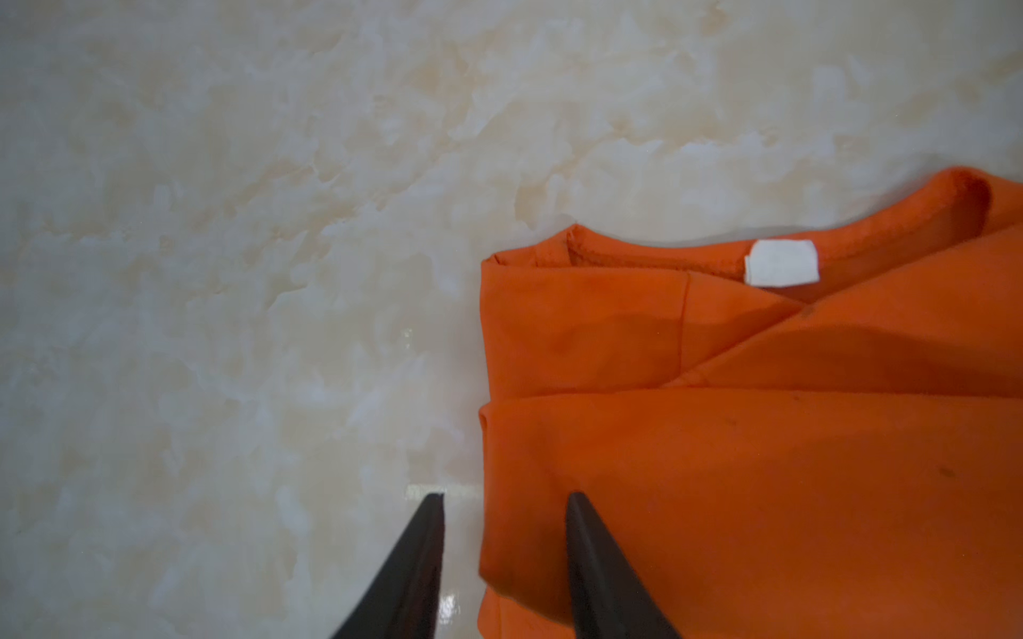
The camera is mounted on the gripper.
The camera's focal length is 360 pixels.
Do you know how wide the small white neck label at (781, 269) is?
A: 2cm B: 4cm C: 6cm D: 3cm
A
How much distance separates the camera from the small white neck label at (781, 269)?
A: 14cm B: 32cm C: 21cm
A
